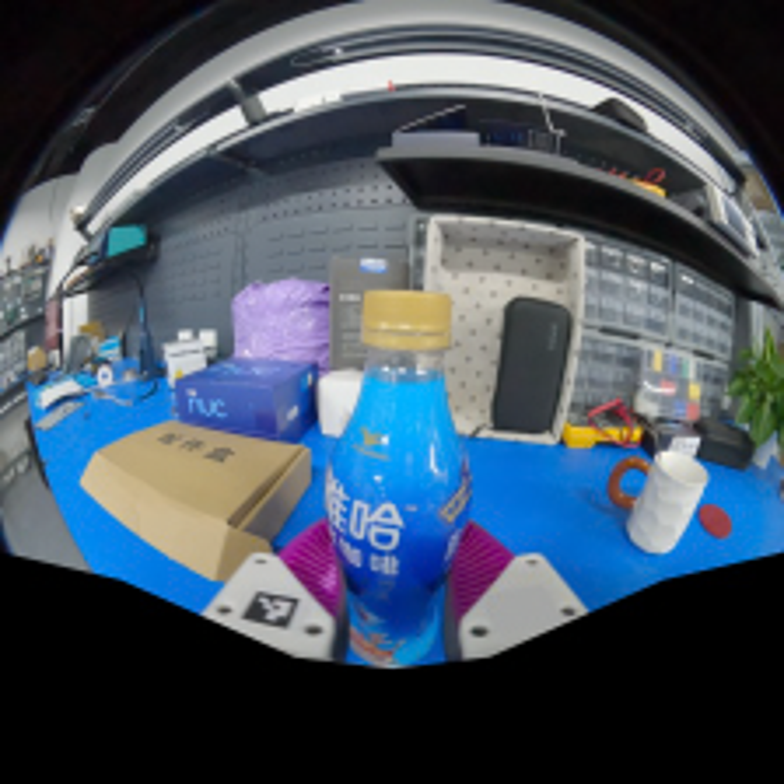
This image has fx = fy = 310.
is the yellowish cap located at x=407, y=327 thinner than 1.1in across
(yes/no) Yes
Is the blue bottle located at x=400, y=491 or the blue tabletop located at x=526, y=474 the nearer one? blue bottle
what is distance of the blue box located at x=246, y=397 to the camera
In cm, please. 37.7
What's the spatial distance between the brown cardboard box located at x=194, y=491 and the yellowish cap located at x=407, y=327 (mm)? 241
